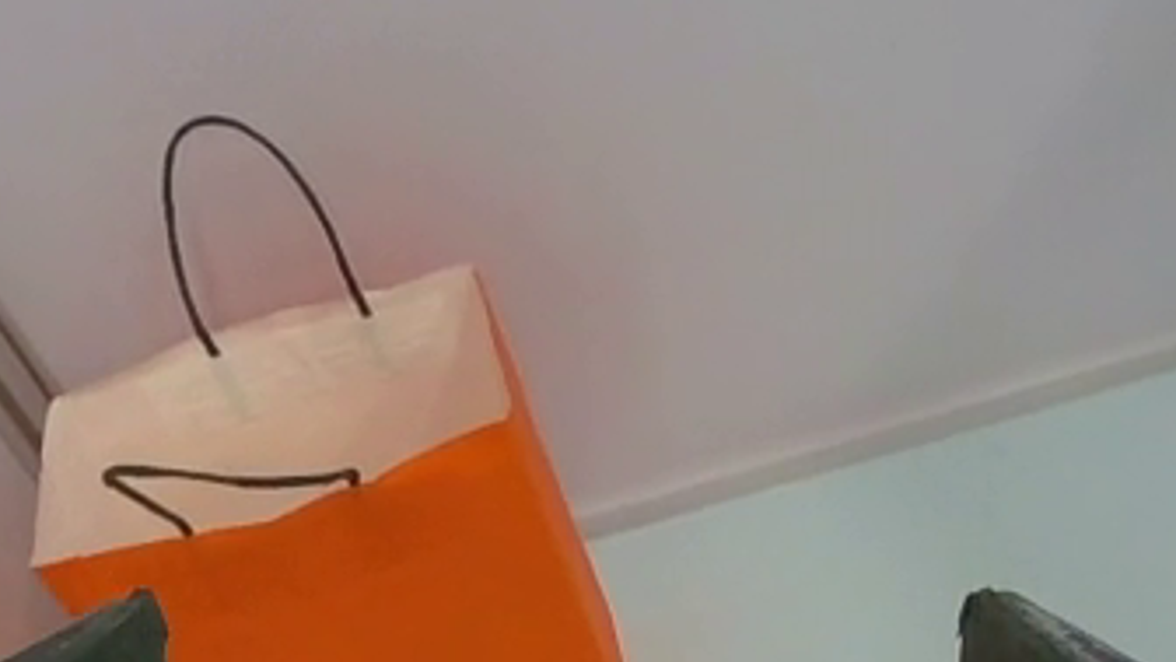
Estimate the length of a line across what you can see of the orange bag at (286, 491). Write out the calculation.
Physical size ~ 21.1 cm
Edges: (47, 584), (524, 399)
Size in pixels = sqrt((524 - 47)**2 + (584 - 399)**2) = 512 px
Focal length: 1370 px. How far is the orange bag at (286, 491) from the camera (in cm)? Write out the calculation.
Distance from the camera = focal length * physical size / size in pixels = 1370 * 21.1 / 512 = 56.5 cm
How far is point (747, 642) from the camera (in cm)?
76.4
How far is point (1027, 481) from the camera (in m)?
0.79
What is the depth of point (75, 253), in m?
0.70
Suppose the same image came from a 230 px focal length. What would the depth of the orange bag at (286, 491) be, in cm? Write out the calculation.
Distance from the camera = focal length * physical size / size in pixels = 230 * 21.1 / 512 = 9.5 cm
